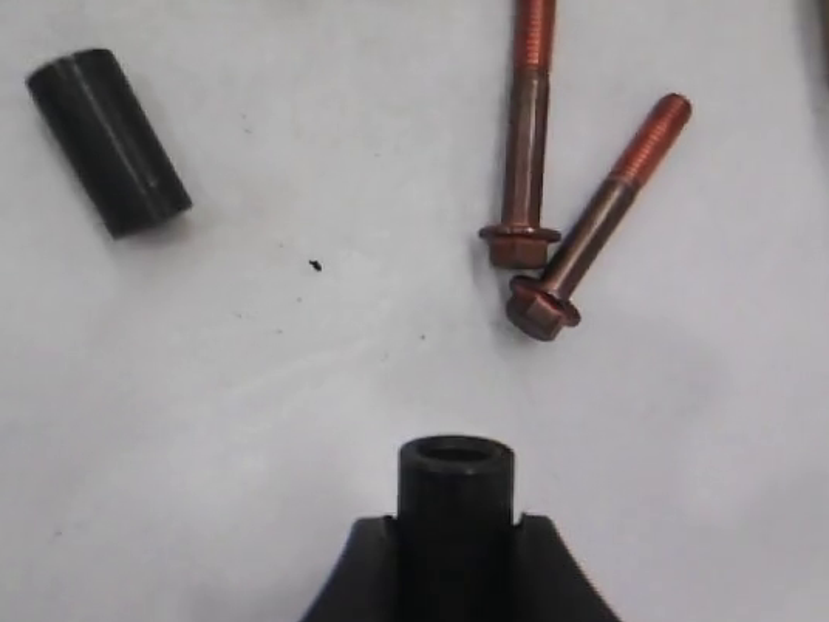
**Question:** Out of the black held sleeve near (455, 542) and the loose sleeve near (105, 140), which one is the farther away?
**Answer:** The loose sleeve is the more distant one.

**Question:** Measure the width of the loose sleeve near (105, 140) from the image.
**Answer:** I'd say 1.8 centimeters.

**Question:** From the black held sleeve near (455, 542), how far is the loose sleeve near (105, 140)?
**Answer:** approx 10.1 centimeters

